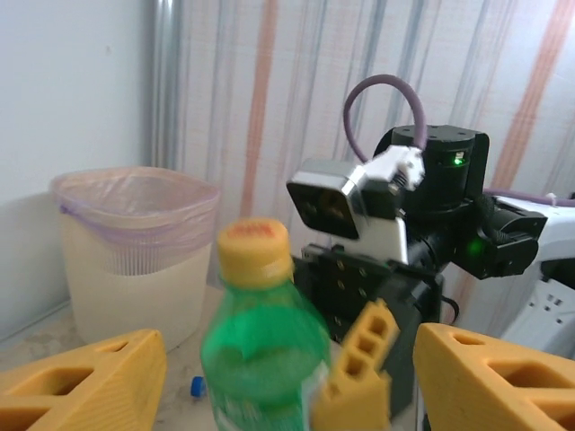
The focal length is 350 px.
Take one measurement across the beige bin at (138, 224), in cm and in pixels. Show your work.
Actual span ≈ 23.8 cm
Opposite edges: (63, 250), (207, 263)
Apparent span = √((207 - 63)² + (263 - 250)²) = 145 px
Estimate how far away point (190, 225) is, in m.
0.57
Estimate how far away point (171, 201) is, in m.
0.75
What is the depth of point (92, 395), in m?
0.06
